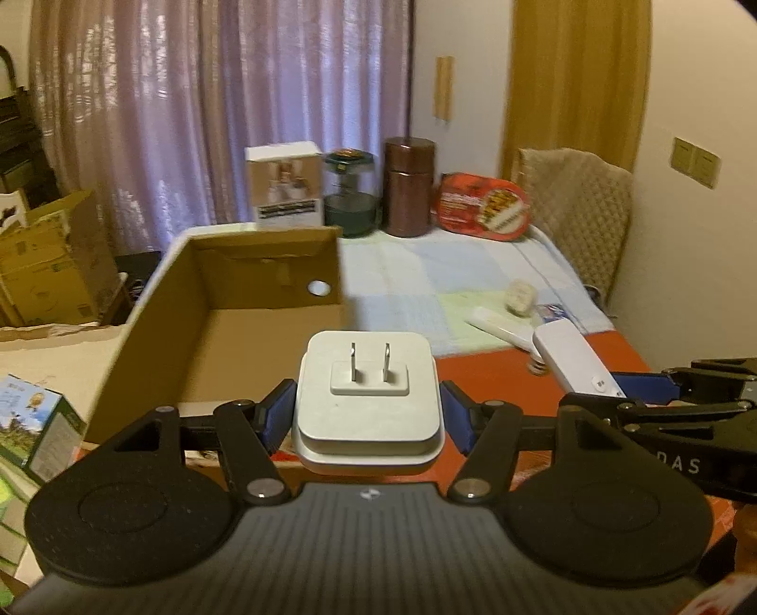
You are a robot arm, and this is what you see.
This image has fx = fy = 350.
Input: Is the long white remote control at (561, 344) to the left or right of the white square plug adapter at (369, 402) in the image?
Output: right
Input: what's the camera-frame offset from the cardboard box at (224, 321) to the white square plug adapter at (369, 402) (left/right, up/down, forward/back)?
Output: 21.0 cm right, 0.6 cm down, 36.2 cm back
Input: Looking at the gripper camera image, is the white square plug adapter narrower than 2.1 cm?
Output: no
Input: Measured from the camera, is the cardboard box at (224, 321) closer or farther than the long white remote control?
Output: farther
